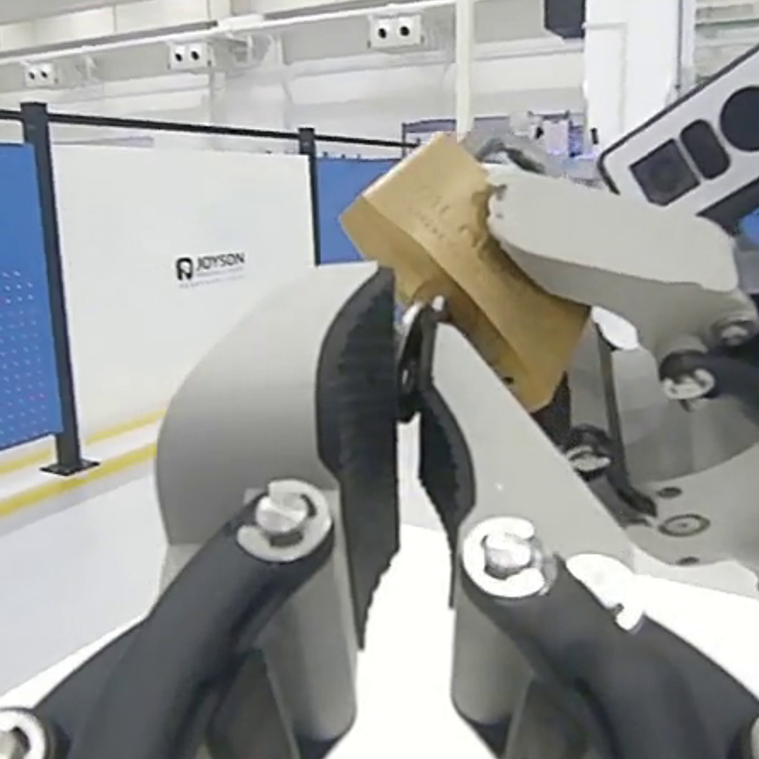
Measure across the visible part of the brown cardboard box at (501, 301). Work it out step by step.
True size ≈ 5.3 cm
Opposite edges: (390, 171), (564, 373)
Apparent size = √((564 − 390)² + (373 − 171)²) = 267 px
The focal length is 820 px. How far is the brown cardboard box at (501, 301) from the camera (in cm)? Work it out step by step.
Distance from the camera = focal length × true size ÷ apparent size = 820 × 5.3 ÷ 267 = 16.3 cm
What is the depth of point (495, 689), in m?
0.090
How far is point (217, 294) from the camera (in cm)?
303.6
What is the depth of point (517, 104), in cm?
624.4
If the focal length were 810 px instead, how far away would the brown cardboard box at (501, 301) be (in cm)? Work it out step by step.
Distance from the camera = focal length × true size ÷ apparent size = 810 × 5.3 ÷ 267 = 16.1 cm
